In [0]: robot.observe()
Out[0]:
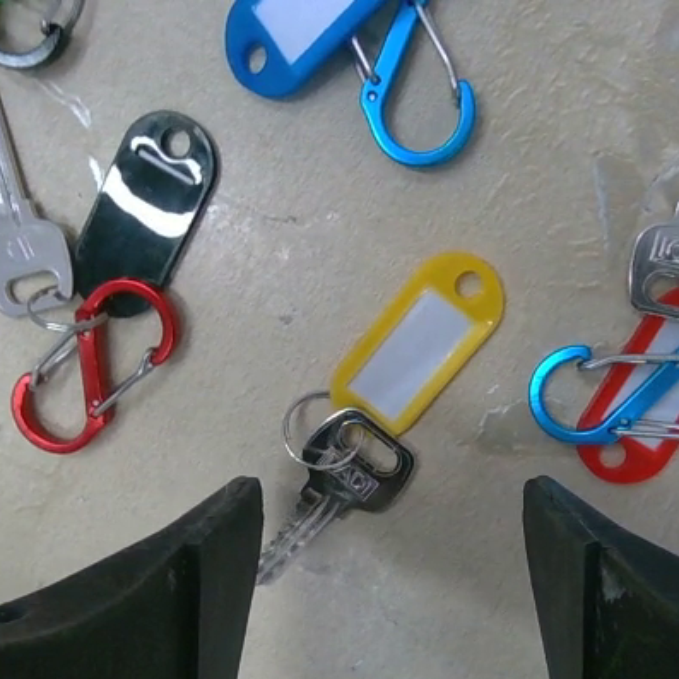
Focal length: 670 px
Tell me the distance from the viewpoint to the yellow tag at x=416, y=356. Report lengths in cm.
Roughly 15.4 cm.
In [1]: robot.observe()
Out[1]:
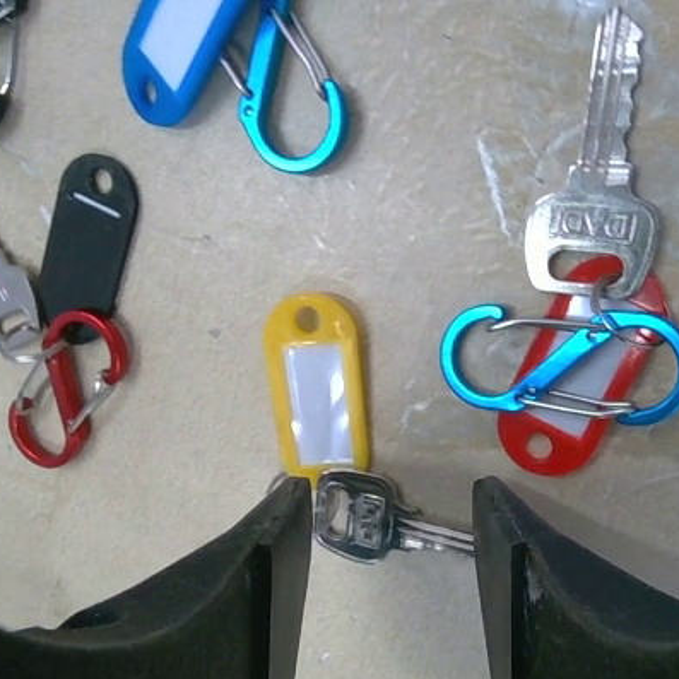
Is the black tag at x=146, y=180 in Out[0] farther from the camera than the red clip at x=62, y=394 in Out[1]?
No.
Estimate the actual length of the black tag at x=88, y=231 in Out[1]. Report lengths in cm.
Roughly 3.9 cm.
